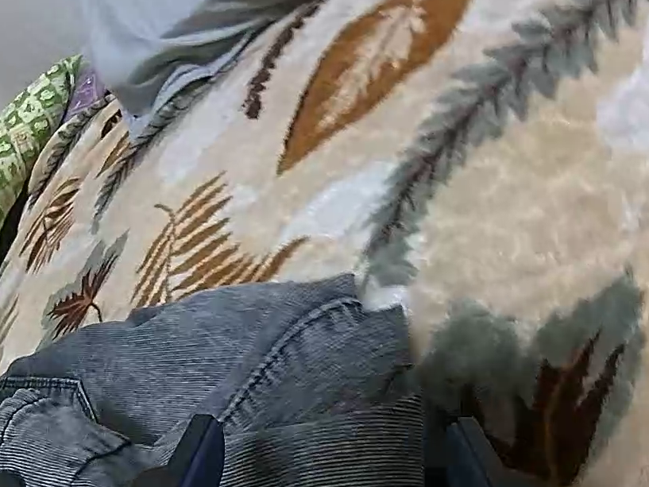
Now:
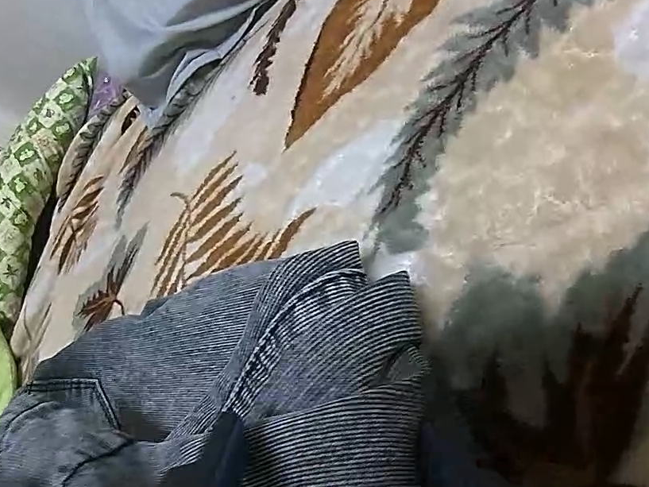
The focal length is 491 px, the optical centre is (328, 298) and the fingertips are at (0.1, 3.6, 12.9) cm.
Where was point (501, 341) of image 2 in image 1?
[478, 370]
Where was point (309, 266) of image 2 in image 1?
[314, 294]
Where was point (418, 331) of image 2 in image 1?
[409, 357]
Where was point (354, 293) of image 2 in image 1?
[357, 321]
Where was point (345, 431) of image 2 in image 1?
[355, 441]
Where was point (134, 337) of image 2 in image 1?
[124, 343]
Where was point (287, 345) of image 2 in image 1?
[294, 364]
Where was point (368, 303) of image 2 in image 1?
[372, 332]
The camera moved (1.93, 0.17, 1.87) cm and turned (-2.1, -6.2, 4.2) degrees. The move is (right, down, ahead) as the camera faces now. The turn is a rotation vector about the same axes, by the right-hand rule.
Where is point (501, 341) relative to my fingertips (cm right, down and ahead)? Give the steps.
Match in image 1: (478, 370)
Lens distortion: small
Corrected for the turn = (478, 370) rotated by (2.1, 6.2, -4.2) degrees = (542, 341)
Parallax in x = 542 - 501 = 41 px
Pixels from centre = 542 - 328 = 214 px
Depth = (focal length × move right - pixels from centre × move ahead) / parallax = (491 × 1.93 - 214 × 1.87) / 41 = (947.63 - 400.18) / 41 = 547.45 / 41 = 13.4 cm
Right of the camera ≈ 5.0 cm
Down from the camera ≈ 1.2 cm
From the fingertips = (right, down, depth) - fingertips = (5.0, 1.2, 13.4) - (0.1, 3.6, 12.9) = (4.9, -2.4, 0.5) cm
Between the fingers? no
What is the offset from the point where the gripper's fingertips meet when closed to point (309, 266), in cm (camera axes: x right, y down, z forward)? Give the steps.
Match in image 1: (314, 294)
Lens distortion: small
Corrected for the turn = (314, 294) rotated by (2.1, 6.2, -4.2) degrees = (366, 275)
Parallax in x = 366 - 309 = 57 px
Pixels from centre = 366 - 328 = 38 px
Depth = (focal length × move right - pixels from centre × move ahead) / parallax = (491 × 1.93 - 38 × 1.87) / 57 = (947.63 - 71.06) / 57 = 876.57 / 57 = 15.4 cm
Right of the camera = (x - centre x) × depth / focal length = (309 - 328) × 15.4 / 491 = -0.6 cm
Down from the camera = (y - centre y) × depth / focal length = (266 - 298) × 15.4 / 491 = -1.0 cm
From the fingertips = (right, down, depth) - fingertips = (-0.6, -1.0, 15.4) - (0.1, 3.6, 12.9) = (-0.7, -4.6, 2.5) cm
Between the fingers? no
